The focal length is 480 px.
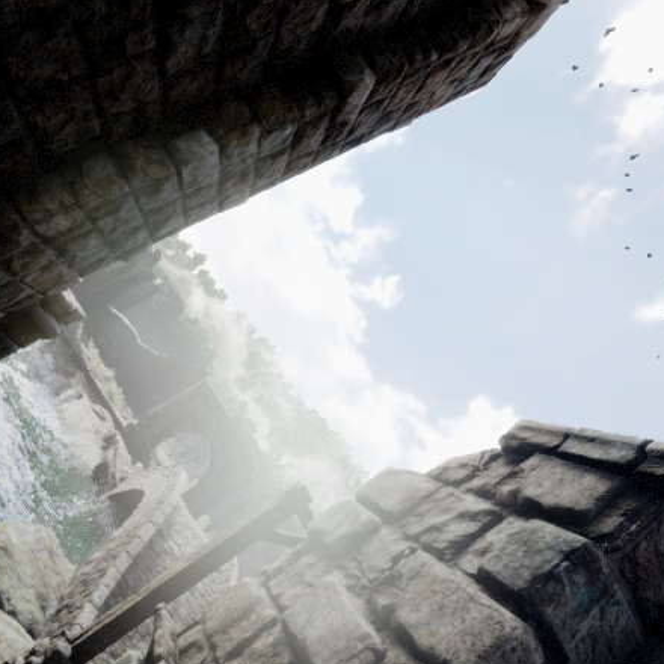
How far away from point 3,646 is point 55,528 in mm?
11664

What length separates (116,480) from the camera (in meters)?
22.8

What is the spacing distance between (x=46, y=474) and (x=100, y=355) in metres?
19.5

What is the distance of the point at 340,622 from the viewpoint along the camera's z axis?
131 inches

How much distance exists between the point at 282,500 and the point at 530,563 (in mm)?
4180

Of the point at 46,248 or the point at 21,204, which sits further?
the point at 46,248

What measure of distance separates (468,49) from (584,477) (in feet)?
12.4

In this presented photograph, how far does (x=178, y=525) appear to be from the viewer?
636 inches

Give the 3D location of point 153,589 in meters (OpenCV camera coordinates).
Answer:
(-2.35, 3.37, 5.97)

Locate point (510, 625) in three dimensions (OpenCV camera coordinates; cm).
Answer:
(99, 166, 271)

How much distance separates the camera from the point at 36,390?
23465mm

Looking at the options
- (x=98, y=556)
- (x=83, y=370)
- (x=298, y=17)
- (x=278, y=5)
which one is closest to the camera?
(x=278, y=5)

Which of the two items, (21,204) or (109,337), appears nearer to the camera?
(21,204)

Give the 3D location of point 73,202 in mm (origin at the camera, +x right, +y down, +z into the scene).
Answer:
(-1747, -856, 3165)

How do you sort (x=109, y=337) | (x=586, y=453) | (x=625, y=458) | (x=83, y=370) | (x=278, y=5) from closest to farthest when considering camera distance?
(x=278, y=5), (x=625, y=458), (x=586, y=453), (x=83, y=370), (x=109, y=337)

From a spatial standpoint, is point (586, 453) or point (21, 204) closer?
point (21, 204)

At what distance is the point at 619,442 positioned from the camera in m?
3.61

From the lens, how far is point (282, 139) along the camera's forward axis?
4.07m

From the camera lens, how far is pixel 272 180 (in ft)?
15.8

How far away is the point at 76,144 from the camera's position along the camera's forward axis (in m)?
3.04

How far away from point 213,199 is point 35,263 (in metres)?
1.59

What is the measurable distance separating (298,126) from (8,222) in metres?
2.27

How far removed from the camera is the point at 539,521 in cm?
336
